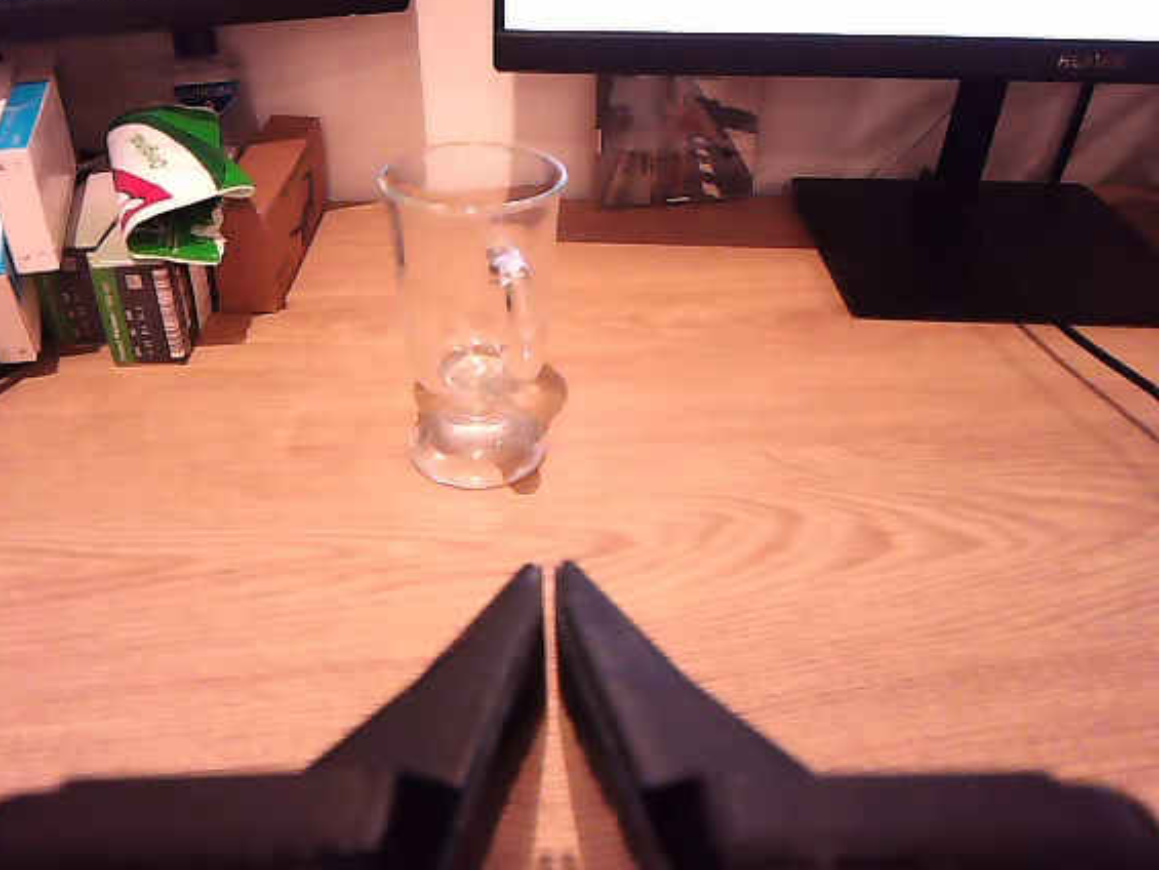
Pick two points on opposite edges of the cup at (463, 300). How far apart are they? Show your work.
Real span: about 12.6 cm
Edge pixels: (448, 484), (476, 142)
Span in the image = sqrt((476 - 448)^2 + (484 - 142)^2) = 343 px
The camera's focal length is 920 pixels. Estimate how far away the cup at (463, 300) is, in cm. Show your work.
Depth = focal length * real span / span in the image = 920 * 12.6 / 343 = 33.8 cm
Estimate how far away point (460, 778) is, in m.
0.08
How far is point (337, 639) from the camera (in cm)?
28.4
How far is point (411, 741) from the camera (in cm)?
8.4
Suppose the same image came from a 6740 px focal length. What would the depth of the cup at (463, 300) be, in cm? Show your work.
Depth = focal length * real span / span in the image = 6740 * 12.6 / 343 = 247.6 cm
